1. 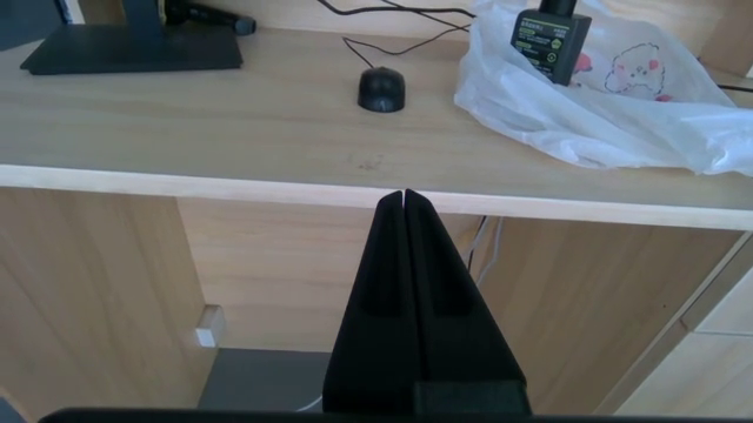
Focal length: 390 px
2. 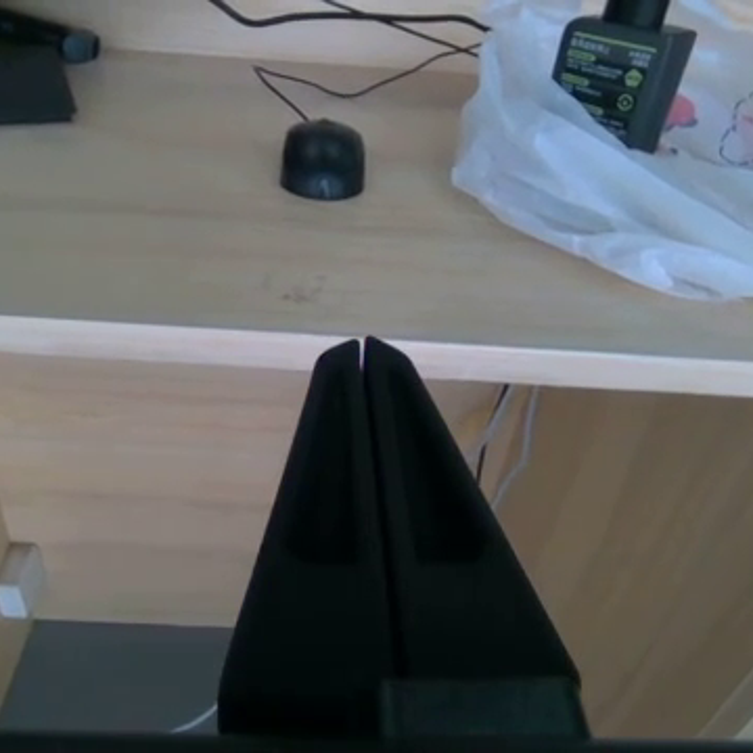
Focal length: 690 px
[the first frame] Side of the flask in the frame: right.
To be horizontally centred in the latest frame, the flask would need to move left.
